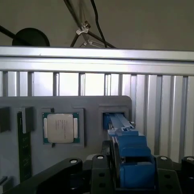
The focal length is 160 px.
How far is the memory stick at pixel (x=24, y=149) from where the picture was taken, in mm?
~234 mm.

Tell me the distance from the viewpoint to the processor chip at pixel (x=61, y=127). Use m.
~0.23 m.

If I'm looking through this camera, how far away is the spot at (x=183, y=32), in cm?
~102 cm.

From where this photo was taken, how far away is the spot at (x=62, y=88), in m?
~0.25 m.

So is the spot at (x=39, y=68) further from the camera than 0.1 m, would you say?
Yep.

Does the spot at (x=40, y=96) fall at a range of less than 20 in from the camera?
Yep.

